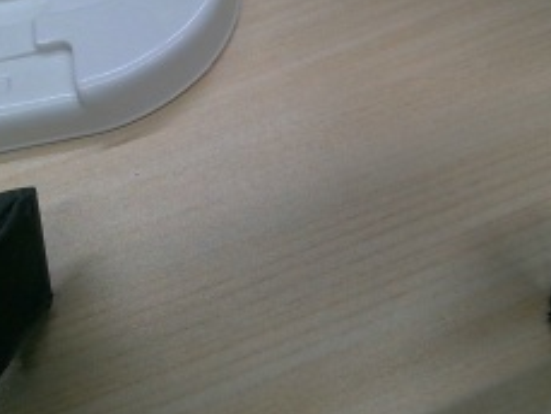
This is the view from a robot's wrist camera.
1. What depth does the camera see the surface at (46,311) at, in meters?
Roughly 0.098 m from the viewpoint.
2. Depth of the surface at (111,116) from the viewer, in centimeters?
Estimated at 10.9 cm.
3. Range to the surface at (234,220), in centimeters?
Its depth is about 10.6 cm.
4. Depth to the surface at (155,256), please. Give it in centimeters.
I'd estimate 10.3 cm.
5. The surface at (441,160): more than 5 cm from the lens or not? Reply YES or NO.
YES.
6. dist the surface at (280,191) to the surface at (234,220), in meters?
I'd say 0.011 m.
